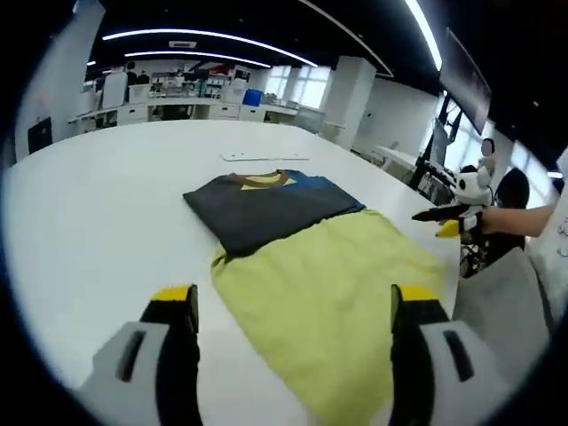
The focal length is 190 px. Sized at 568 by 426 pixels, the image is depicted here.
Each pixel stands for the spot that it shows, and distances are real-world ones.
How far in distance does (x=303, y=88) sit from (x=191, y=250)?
6.64m

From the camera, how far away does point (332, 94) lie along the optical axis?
418.4 centimetres

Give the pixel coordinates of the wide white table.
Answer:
[98, 204]

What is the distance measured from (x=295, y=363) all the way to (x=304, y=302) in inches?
2.81

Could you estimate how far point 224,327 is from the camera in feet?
0.46

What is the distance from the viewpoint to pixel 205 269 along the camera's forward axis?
188 millimetres

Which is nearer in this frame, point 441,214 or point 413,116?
point 441,214

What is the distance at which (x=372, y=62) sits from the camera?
3443 millimetres

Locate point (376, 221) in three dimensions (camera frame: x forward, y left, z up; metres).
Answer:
(0.376, -0.183, -0.029)

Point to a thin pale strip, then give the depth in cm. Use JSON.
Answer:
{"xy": [264, 157], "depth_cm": 53.1}

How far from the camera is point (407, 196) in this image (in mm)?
628

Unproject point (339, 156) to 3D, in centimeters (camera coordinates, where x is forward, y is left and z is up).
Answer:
(80.6, -21.4, 23.2)

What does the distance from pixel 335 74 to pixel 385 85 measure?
5.126 ft

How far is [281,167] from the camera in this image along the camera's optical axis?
499mm

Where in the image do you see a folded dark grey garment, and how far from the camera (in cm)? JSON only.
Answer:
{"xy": [265, 209], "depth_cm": 29.7}

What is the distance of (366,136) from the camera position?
4.88 m

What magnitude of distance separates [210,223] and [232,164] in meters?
0.24

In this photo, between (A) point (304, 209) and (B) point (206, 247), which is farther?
(A) point (304, 209)

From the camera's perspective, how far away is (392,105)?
4.13 metres

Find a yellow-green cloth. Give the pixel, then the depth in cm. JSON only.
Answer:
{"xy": [329, 294], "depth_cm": 20.1}

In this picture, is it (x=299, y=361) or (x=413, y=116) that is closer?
(x=299, y=361)
